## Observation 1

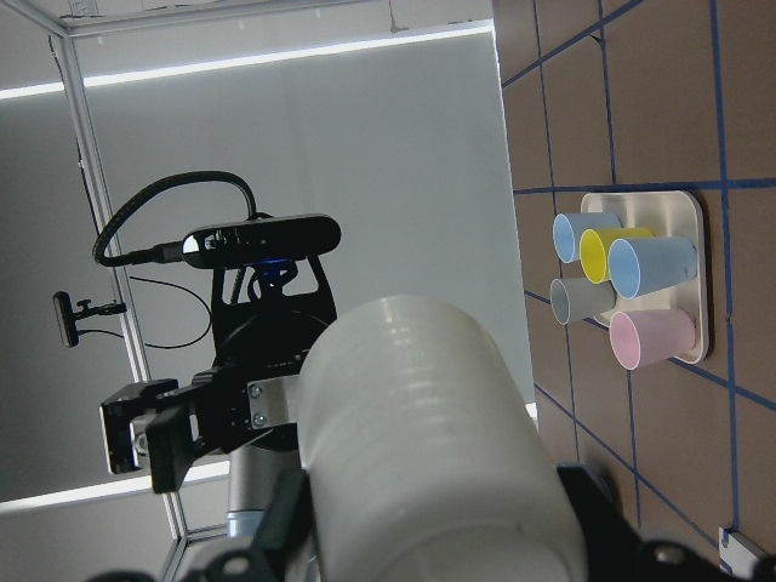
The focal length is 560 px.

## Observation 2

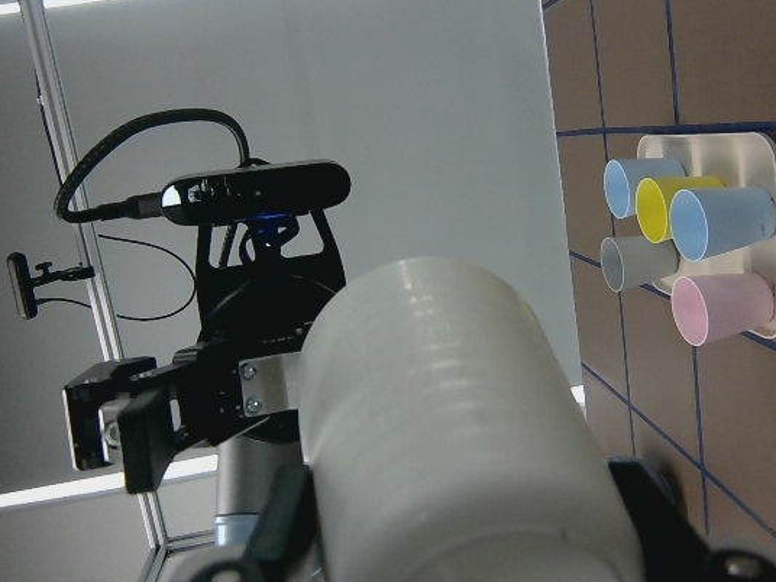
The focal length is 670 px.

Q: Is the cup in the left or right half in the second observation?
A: right
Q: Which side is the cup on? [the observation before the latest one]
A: right
